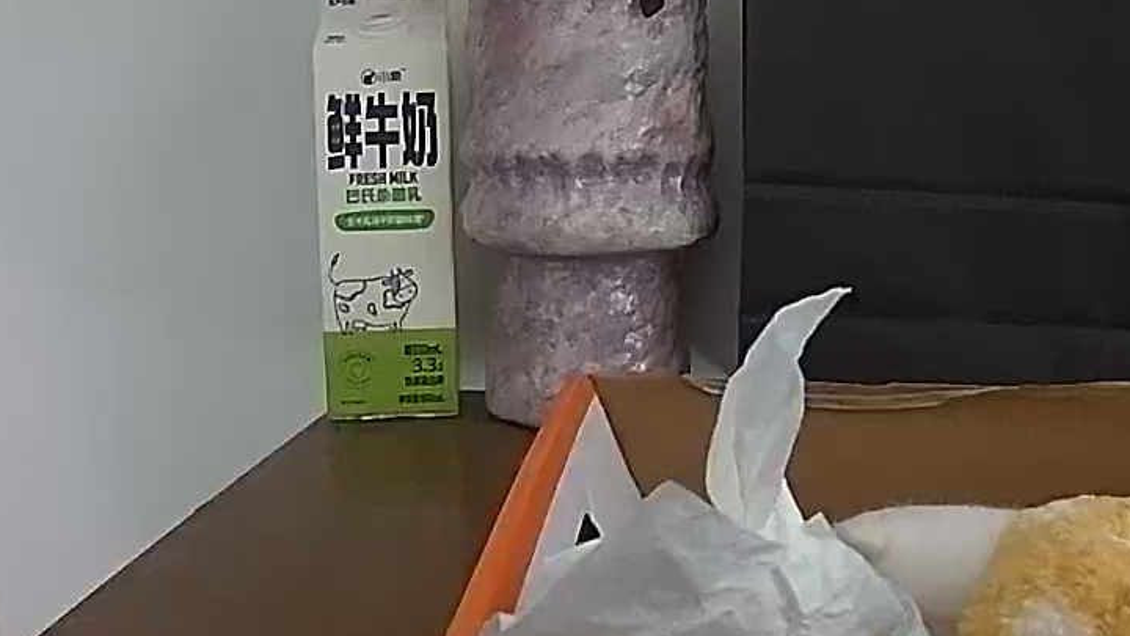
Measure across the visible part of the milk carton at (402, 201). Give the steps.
Real size ≈ 7.2 cm
Endpoints: (317, 204), (451, 200)
Size in pixels = sqrt((451 - 317)^2 + (204 - 200)^2) = 134 px
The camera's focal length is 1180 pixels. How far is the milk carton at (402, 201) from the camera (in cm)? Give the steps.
Depth = focal length * real size / size in pixels = 1180 * 7.2 / 134 = 63.4 cm
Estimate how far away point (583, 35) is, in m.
0.551
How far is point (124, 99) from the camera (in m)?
0.724
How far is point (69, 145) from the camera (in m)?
0.736
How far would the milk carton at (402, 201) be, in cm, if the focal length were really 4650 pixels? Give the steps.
Depth = focal length * real size / size in pixels = 4650 * 7.2 / 134 = 249.9 cm
